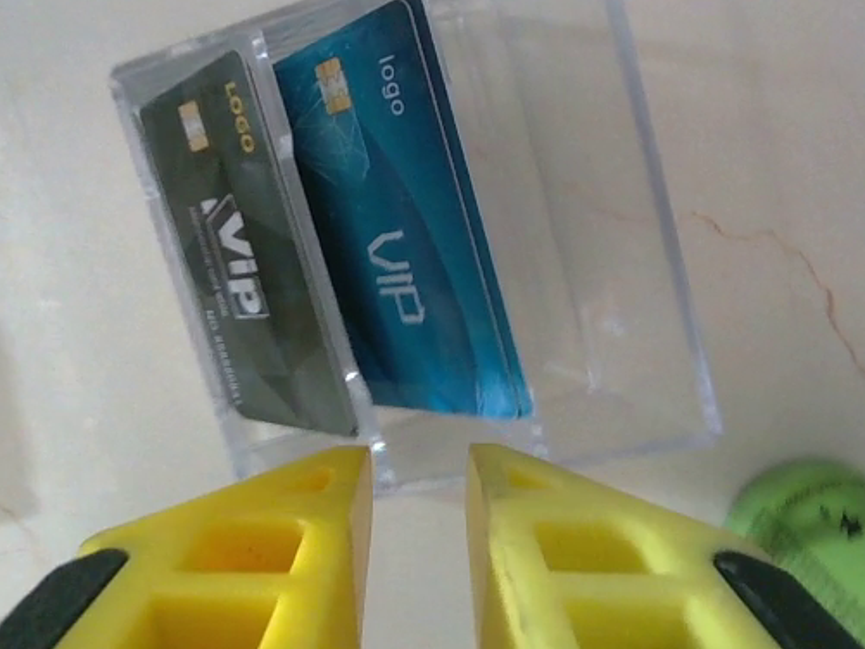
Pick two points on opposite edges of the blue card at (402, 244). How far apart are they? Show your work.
Physical size ≈ 8.4 cm
Opposite edges: (344, 27), (448, 412)
Size in the image = √((448 - 344)² + (412 - 27)²) = 399 px
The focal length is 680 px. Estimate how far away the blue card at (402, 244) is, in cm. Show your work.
Depth = focal length · physical size / size in the image = 680 · 8.4 / 399 = 14.3 cm
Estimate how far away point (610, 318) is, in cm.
18.9
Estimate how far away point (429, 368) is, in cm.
14.8
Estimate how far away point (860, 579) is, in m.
0.150
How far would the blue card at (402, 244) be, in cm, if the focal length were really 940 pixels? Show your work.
Depth = focal length · physical size / size in the image = 940 · 8.4 / 399 = 19.8 cm
